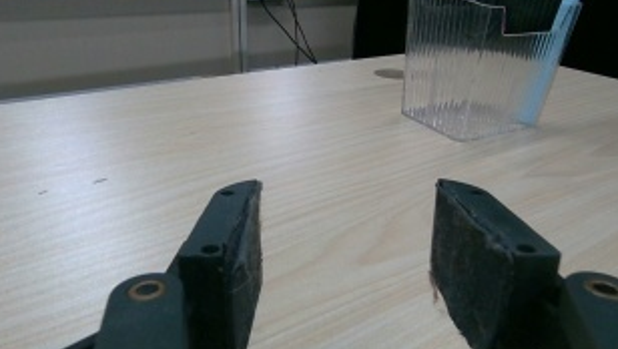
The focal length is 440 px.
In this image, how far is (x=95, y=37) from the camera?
137.2 cm

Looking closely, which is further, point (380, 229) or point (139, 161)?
point (139, 161)

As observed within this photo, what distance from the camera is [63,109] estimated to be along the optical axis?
389 millimetres

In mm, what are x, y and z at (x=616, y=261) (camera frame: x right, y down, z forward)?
(156, 44, 217)

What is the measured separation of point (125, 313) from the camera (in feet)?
0.204

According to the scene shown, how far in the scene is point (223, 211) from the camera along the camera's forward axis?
8.6 cm

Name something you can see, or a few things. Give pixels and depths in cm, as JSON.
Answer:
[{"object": "container", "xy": [474, 53], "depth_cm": 31.4}]

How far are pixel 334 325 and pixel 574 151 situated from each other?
0.273 meters

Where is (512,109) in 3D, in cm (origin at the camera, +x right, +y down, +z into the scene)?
(16.7, -5.4, 35.6)

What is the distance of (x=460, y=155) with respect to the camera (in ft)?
1.073

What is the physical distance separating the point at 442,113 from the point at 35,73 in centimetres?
138.5

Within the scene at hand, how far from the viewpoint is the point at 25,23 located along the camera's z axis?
1.259 m

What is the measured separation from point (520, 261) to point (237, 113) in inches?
13.67

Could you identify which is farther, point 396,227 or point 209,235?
point 396,227

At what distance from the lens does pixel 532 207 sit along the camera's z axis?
0.262 m

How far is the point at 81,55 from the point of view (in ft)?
4.506

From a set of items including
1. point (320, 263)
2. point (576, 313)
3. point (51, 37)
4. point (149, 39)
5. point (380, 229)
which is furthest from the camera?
point (149, 39)

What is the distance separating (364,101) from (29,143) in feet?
0.959
